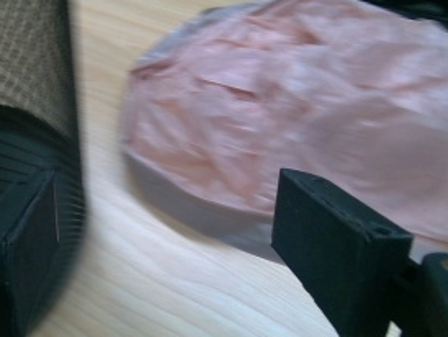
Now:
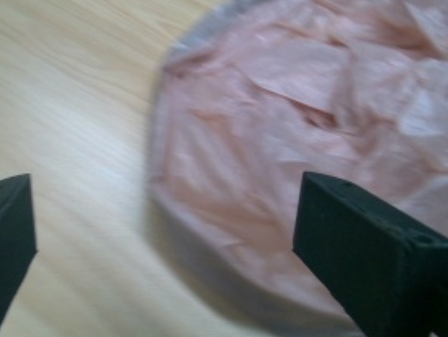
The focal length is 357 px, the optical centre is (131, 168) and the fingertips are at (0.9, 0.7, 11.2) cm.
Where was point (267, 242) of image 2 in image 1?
[206, 177]
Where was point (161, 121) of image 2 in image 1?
[128, 105]
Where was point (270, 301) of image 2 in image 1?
[208, 212]
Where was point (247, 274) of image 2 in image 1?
[191, 192]
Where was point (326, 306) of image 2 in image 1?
[246, 207]
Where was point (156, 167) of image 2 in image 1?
[125, 133]
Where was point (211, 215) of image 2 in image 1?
[167, 165]
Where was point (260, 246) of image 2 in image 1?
[201, 180]
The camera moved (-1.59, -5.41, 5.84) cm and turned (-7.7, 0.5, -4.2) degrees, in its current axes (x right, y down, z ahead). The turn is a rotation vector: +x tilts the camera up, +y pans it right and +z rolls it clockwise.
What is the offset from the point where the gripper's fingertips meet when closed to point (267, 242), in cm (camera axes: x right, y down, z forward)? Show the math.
Match in image 1: (206, 177)
Lens distortion: small
With the camera's turn undone = (206, 177) rotated by (7.7, -0.5, 4.2) degrees = (204, 134)
Shift in y = 134 - 242 = -108 px
Pixels from centre = 134 - 168 = -34 px
Depth = (focal length * move down - pixels from centre * move ahead) / shift = (357 * (-5.41) - (-34) * 5.84) / (-108) = (-1931.37 - (-198.56)) / (-108) = -1732.81 / (-108) = 16.0 cm
Right of the camera = (x - centre x) * depth / focal length = (267 - 131) * 16.0 / 357 = 6.1 cm
Down from the camera = (y - centre y) * depth / focal length = (242 - 168) * 16.0 / 357 = 3.3 cm
Offset = (right, down, depth) - fingertips = (6.1, 3.3, 16.0) - (0.9, 0.7, 11.2) = (5.2, 2.6, 4.8) cm
Is that point where the fingertips would close? no
